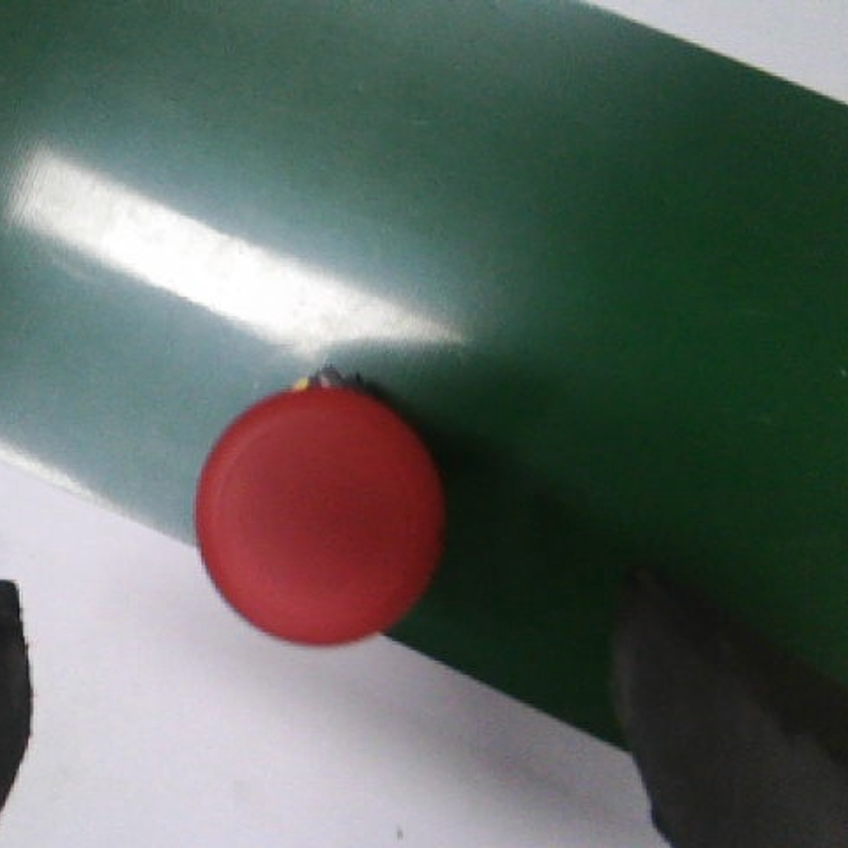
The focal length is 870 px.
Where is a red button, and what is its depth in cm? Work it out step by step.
Position in the image: (318, 495)
Endpoints: (320, 389), (320, 643)
Apparent size = 643 - 389 = 254 px
True size ~ 3.7 cm
Distance from the camera = focal length * true size / apparent size = 870 * 3.7 / 254 = 12.7 cm
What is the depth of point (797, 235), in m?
0.193
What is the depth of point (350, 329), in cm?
20.3
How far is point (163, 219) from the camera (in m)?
0.207
